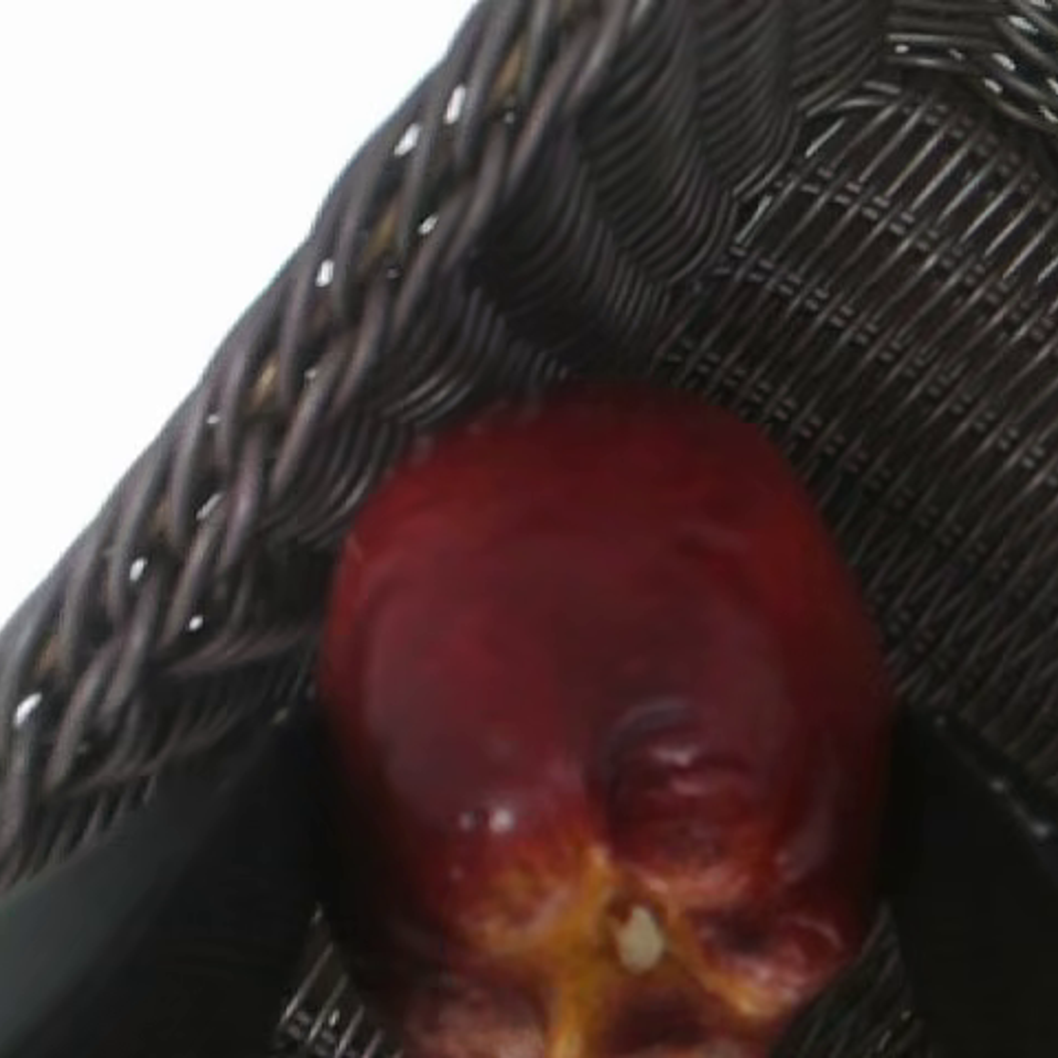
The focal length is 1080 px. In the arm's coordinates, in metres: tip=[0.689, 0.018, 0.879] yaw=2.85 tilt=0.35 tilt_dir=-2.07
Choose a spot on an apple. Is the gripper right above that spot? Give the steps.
Apple: at (602, 684)
Going straight down, the gripper lands at: (600, 778)
Gap right in the picture ≈ -0.003 m
Gap up in the picture ≈ 0.016 m
Picture right, in the arm's axes = (cos(yaw), sin(yaw)) = (cos(2.85), sin(2.85)) = (-0.958, 0.287)
Picture up, in the arm's axes = (-sin(yaw), cos(yaw)) = (-0.287, -0.958)
Move = gap right * picture right + gap up * picture up = -0.003 * (-0.958, 0.287) + 0.016 * (-0.287, -0.958) = (-0.002, -0.016) m
Goal = tip + move = (0.689, 0.018) + (-0.002, -0.016) = (0.687, 0.002) m
Distance to move = sqrt((-0.002)^2 + (-0.016)^2) = 0.016 m
Lined up (within 0.02 m)? 0.016 < 0.02, so yes
